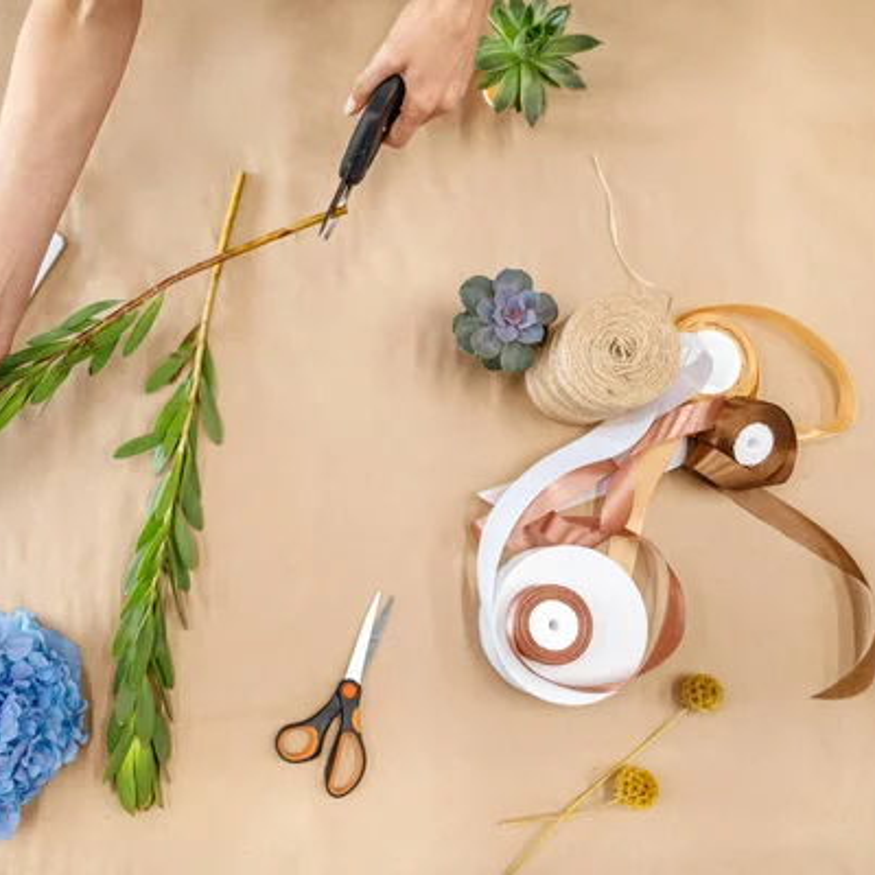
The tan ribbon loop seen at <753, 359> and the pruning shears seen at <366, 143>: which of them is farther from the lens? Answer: Out of the tan ribbon loop seen at <753, 359> and the pruning shears seen at <366, 143>, the one further from the camera is the tan ribbon loop.
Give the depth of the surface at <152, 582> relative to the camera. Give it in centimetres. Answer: The camera is separated from the surface at <152, 582> by 117.4 centimetres.
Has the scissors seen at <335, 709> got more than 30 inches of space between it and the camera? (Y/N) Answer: Y
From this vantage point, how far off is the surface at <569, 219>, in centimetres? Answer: The surface at <569, 219> sits 132.4 centimetres from the camera.
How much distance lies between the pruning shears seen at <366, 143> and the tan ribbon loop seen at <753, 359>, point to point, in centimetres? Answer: The distance of the pruning shears seen at <366, 143> from the tan ribbon loop seen at <753, 359> is about 48.7 centimetres.
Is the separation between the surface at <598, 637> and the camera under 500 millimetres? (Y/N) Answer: N
